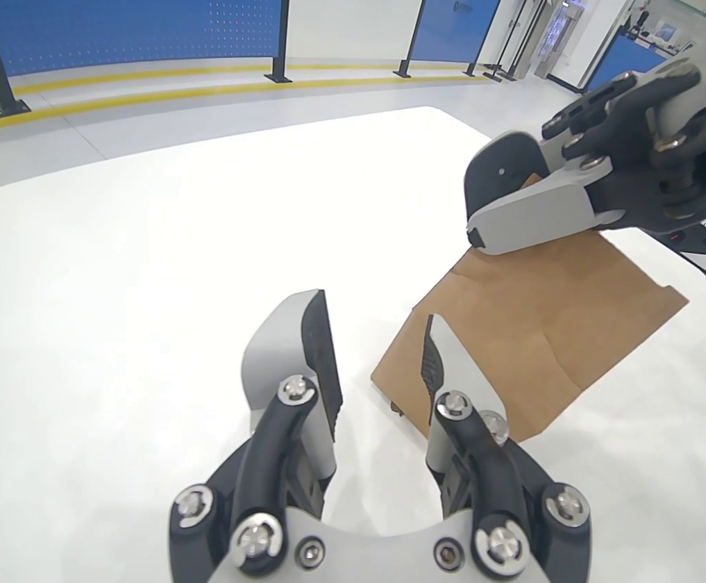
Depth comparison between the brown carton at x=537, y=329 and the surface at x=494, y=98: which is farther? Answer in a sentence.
It would be the surface at x=494, y=98.
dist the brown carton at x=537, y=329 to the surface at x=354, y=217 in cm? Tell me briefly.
~24.5 cm
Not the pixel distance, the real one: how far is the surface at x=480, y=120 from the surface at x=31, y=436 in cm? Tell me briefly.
Somewhere around 346.6 cm.
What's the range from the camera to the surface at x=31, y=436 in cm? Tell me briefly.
About 16.5 cm from the camera.
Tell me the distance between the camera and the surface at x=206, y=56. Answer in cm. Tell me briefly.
203.6 cm.
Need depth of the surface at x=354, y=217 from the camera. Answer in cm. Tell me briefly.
36.0 cm or so.
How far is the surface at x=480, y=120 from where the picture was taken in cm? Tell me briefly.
Looks like 296.6 cm.
